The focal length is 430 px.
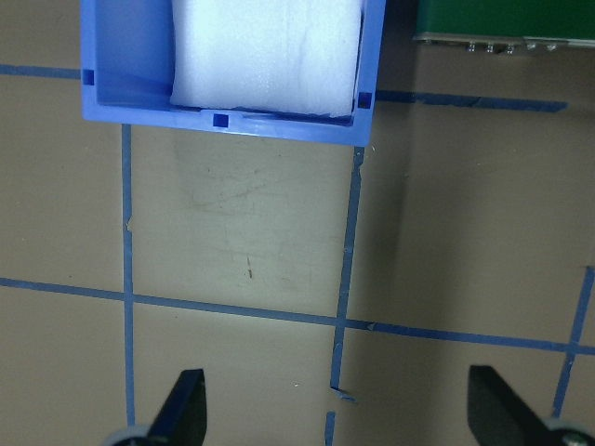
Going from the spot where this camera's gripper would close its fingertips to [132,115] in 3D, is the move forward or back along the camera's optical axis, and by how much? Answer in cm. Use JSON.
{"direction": "forward", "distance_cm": 13.8}

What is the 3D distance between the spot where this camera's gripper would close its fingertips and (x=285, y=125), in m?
0.177

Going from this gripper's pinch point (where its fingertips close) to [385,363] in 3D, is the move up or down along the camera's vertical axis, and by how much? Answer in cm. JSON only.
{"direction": "down", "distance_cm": 9.6}

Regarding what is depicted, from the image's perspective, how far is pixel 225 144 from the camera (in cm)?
43.0

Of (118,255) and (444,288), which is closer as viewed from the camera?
(444,288)

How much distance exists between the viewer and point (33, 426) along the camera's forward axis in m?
0.539

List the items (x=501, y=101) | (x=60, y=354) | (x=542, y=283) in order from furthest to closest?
(x=60, y=354) > (x=542, y=283) > (x=501, y=101)

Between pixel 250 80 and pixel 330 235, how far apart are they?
16.9 cm

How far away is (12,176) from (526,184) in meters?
0.529

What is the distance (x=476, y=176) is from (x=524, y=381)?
230 mm

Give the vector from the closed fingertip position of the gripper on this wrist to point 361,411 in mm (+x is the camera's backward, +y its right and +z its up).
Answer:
(-325, 55, -155)

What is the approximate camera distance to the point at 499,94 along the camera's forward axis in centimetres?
39.3

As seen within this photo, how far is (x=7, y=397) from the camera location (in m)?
0.533

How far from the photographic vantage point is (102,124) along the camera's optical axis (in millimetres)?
439

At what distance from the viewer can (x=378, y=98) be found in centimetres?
40.5

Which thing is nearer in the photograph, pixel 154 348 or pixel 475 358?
pixel 475 358

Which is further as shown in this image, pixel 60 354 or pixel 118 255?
pixel 60 354

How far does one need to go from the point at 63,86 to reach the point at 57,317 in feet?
0.851

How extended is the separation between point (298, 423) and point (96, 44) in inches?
17.00

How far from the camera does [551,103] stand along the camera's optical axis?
0.390m

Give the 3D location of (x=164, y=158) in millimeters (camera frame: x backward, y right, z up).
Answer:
(-440, -141, 65)

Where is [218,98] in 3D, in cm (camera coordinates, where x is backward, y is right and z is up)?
(-39.6, -7.7, 11.4)

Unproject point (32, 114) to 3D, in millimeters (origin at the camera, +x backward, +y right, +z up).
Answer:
(-444, -280, 112)

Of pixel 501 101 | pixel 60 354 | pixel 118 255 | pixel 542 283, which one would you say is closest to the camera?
pixel 501 101

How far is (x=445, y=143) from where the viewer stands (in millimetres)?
408

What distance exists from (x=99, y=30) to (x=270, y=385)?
0.387 m

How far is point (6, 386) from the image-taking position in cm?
52.9
